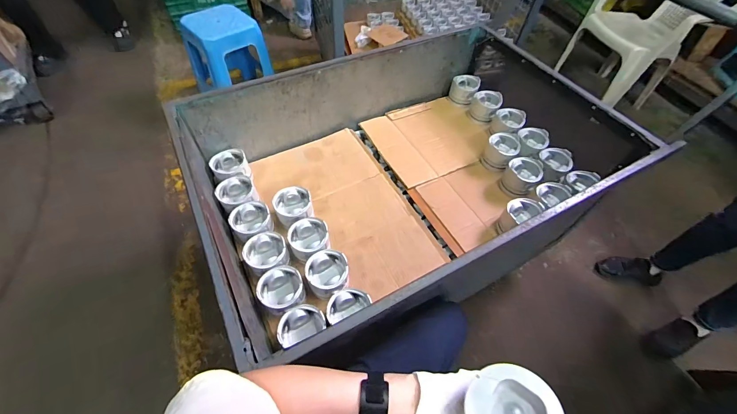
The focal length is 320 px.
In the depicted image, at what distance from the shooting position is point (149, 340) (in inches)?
49.39

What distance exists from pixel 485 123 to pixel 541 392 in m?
1.030

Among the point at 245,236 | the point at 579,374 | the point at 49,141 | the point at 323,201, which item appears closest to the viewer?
the point at 245,236

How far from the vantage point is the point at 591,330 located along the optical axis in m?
1.151

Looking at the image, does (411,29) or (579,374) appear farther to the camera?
(411,29)

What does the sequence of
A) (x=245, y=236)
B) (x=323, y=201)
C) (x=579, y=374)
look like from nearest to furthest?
1. (x=245, y=236)
2. (x=323, y=201)
3. (x=579, y=374)

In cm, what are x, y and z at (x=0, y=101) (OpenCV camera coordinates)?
(-175.9, -50.3, 153.6)

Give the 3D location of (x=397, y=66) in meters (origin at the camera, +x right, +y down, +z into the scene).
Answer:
(0.101, -0.496, 1.133)

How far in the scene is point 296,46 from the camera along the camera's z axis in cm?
249.1

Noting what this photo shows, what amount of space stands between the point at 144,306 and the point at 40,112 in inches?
48.89

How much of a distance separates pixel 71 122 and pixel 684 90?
3.557 m

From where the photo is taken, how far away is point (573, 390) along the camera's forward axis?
1124 mm

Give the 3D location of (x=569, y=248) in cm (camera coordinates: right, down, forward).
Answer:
(88.8, 18.3, 142.4)

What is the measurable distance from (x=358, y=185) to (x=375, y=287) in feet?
1.132

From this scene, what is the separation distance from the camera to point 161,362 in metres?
1.266

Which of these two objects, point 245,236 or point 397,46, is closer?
point 245,236

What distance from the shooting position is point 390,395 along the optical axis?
0.412 metres

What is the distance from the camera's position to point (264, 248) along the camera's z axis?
83.0cm

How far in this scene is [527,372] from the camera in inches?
15.36

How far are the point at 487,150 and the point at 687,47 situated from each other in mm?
1948

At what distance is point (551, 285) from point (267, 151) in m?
1.166

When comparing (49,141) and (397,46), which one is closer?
(397,46)

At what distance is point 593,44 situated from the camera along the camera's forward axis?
2267 millimetres
